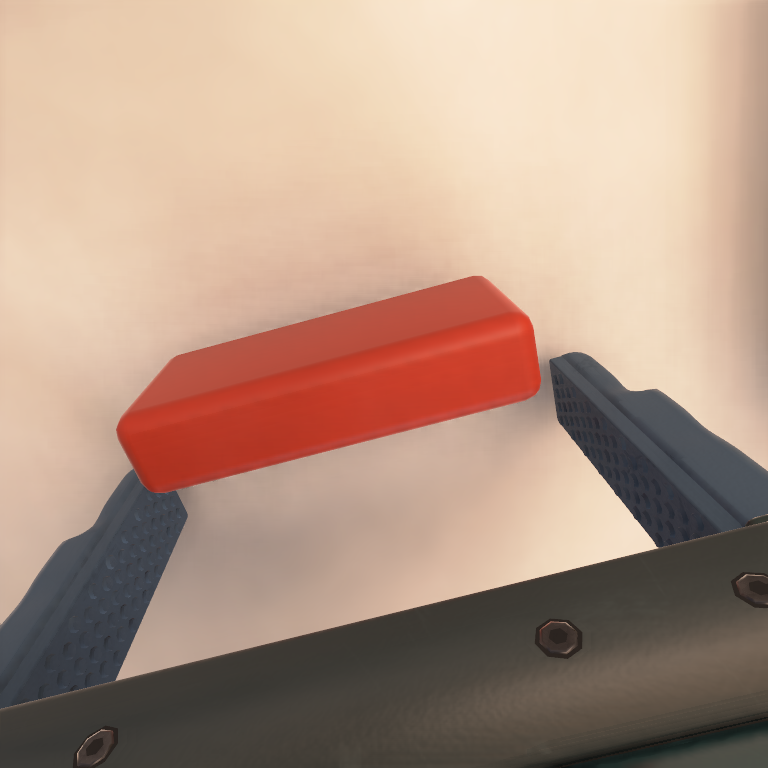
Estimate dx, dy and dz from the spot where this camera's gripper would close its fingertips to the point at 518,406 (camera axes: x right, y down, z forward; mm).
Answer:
(48, -9, 11)

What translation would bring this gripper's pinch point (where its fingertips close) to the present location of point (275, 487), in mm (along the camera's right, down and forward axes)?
(-28, 17, 17)

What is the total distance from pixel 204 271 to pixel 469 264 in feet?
0.23

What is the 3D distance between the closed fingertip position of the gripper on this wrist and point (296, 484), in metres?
0.03

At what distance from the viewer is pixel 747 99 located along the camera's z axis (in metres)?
0.13

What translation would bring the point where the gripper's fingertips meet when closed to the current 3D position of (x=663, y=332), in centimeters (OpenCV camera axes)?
(8.8, -3.1, 0.4)

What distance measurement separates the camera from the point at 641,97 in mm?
131

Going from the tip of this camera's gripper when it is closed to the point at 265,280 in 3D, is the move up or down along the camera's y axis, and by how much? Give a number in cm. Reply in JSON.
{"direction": "up", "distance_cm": 4.4}

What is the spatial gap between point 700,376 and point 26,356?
0.642ft

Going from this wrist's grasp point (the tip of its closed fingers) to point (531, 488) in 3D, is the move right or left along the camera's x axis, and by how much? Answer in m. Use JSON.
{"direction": "right", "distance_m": 0.055}

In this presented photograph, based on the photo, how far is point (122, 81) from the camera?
12.3 cm

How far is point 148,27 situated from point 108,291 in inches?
2.47

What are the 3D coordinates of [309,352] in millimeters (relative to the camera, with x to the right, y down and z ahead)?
(-14, -6, 103)

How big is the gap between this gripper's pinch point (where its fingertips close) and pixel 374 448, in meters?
0.01

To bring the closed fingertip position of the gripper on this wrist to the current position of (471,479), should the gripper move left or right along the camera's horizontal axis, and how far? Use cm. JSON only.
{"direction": "right", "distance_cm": 3.5}

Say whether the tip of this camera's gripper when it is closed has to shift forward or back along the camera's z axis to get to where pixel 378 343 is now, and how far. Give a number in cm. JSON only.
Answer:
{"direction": "back", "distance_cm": 5.4}

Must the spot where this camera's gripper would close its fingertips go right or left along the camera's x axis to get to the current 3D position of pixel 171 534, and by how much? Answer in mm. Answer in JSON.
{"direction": "left", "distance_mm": 51}

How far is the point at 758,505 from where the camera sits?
0.08 metres

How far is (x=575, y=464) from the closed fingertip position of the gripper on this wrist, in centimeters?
7.2

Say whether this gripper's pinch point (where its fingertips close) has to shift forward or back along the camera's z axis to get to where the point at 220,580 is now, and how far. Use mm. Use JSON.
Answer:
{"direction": "forward", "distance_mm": 31}
